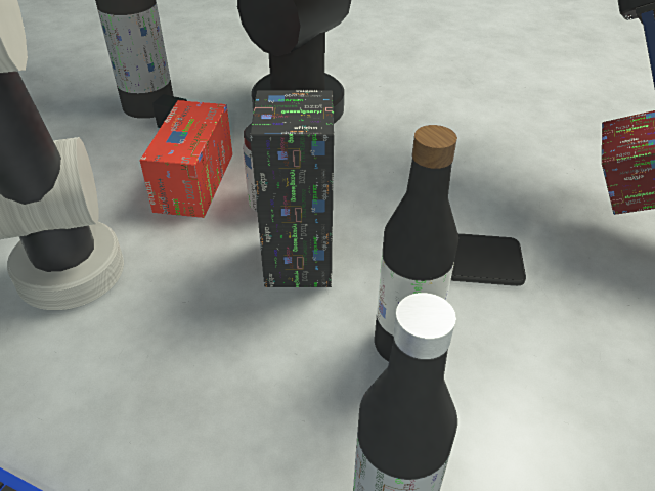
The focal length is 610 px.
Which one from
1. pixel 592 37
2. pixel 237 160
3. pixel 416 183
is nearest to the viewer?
pixel 416 183

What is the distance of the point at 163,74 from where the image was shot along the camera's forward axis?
0.859m

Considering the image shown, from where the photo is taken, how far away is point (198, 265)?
0.662 meters

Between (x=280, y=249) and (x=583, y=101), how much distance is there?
0.583 m

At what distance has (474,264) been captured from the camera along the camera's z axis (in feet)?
2.147

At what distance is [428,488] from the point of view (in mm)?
382

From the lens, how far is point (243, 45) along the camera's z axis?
105.7cm

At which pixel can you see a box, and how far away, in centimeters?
(294, 186), 54.9 centimeters

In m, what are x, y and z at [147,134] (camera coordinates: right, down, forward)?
(-0.249, -0.154, 0.850)

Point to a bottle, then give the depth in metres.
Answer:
(409, 404), 0.337 metres

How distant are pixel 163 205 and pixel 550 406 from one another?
0.466 m

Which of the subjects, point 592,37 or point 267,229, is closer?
point 267,229

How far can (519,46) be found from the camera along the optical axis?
3.481ft

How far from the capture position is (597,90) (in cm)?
94.9

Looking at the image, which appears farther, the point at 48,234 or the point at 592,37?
the point at 592,37

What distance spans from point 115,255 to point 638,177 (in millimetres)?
526

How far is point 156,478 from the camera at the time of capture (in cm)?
48.7

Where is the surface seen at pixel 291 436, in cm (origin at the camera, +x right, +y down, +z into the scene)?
(-3.1, 16.0, 51.4)

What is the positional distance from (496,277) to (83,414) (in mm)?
419
